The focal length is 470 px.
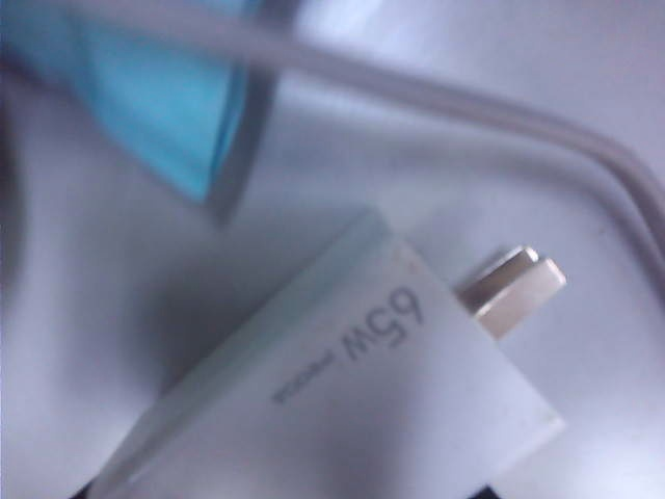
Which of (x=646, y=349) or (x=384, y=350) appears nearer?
(x=384, y=350)

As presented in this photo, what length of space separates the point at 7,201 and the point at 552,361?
0.412ft

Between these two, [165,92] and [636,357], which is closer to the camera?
[165,92]

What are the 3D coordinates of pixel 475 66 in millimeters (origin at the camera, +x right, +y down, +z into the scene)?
(27, -37, 95)

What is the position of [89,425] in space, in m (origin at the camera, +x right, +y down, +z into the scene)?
(-0.060, 0.042, 0.113)

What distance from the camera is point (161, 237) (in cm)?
10.3

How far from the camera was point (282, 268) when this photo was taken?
0.105m

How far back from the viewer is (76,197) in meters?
0.101

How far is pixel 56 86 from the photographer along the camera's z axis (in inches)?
3.74

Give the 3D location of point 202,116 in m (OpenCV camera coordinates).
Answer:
(-0.027, -0.026, 0.090)

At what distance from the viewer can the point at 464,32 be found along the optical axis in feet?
0.308

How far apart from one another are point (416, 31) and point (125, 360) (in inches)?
3.77

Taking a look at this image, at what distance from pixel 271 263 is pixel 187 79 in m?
0.041

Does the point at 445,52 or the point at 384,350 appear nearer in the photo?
the point at 384,350

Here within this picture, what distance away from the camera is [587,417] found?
0.113 metres

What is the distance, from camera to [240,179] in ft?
0.330

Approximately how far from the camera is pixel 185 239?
0.339 feet

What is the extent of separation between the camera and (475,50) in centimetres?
9.5

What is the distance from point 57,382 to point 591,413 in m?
0.126

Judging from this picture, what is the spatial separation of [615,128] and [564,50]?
0.77 inches

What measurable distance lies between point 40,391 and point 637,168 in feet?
0.470
